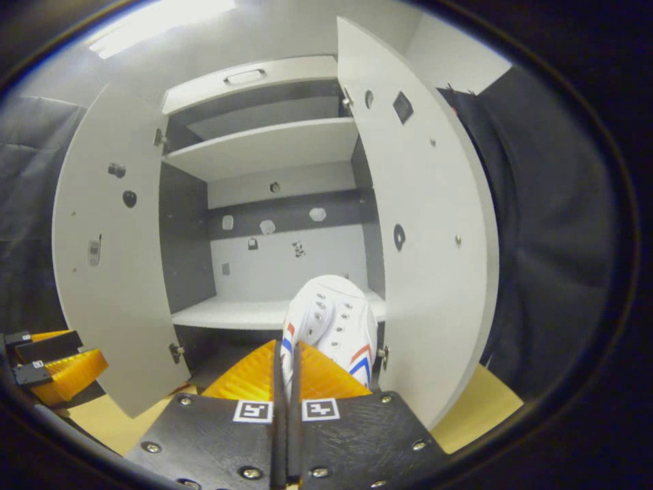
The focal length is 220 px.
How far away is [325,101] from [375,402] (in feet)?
2.304

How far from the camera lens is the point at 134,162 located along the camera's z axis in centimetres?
28.8

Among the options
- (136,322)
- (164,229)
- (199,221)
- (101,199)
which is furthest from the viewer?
(199,221)

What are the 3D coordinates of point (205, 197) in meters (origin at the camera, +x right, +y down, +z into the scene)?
(-0.399, -0.189, 0.634)

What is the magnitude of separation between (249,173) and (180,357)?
64.2 cm

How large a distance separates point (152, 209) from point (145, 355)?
0.358 metres

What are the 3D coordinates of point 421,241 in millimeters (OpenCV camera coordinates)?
(113, -5, 239)

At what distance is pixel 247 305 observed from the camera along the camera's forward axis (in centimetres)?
53.1

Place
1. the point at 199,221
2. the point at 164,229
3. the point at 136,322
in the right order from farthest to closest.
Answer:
the point at 199,221
the point at 164,229
the point at 136,322

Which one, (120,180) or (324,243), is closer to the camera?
(120,180)

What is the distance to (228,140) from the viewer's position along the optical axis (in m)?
0.414

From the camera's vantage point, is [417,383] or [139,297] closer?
[417,383]

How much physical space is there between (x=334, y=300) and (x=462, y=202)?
141 millimetres

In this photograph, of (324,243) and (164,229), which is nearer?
(164,229)

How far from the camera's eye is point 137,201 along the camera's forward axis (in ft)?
1.008

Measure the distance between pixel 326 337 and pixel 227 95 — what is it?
2.032ft

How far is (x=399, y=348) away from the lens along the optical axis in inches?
11.97

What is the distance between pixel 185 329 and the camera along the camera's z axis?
0.406m

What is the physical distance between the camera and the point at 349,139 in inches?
19.79

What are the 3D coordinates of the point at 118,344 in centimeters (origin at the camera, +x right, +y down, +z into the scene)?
(-33.2, 19.2, 19.5)

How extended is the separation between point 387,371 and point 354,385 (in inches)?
13.92

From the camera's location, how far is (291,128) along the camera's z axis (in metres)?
0.419

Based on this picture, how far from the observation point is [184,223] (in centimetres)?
50.5
